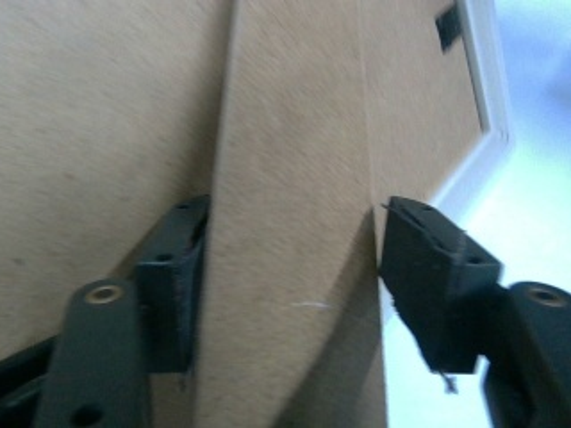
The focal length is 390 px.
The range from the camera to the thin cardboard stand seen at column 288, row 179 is 8.7 cm.
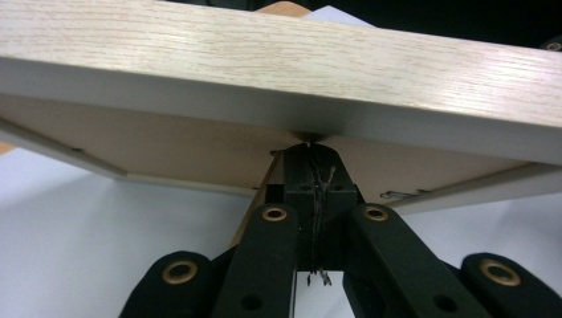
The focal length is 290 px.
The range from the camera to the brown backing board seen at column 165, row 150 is 17.9 cm.
